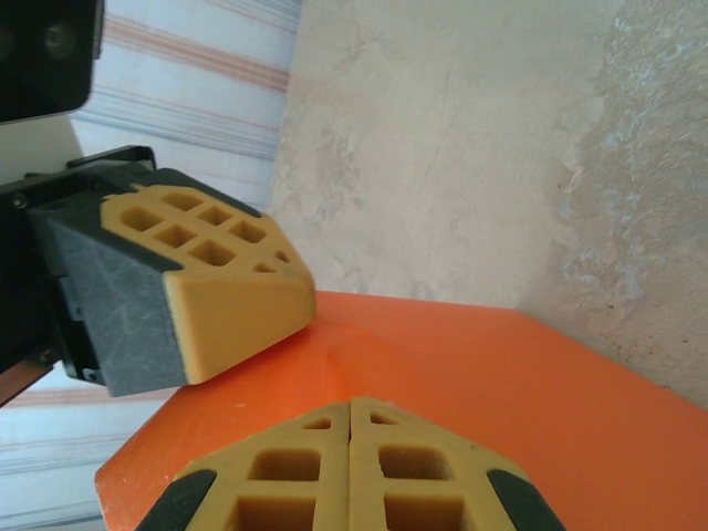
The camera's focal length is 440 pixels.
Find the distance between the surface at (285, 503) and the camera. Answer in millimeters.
Looks like 60 millimeters.
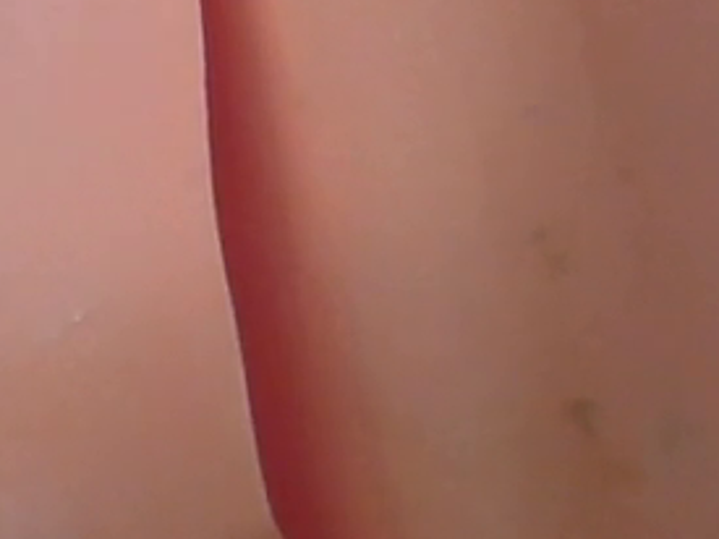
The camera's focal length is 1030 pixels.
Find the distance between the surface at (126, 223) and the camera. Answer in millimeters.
Looks like 72 millimeters.
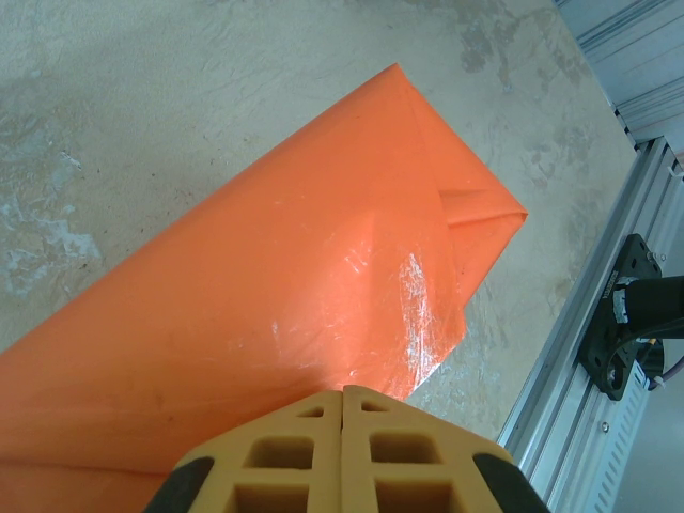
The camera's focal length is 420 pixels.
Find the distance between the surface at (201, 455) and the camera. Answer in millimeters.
Looks like 65 millimeters.
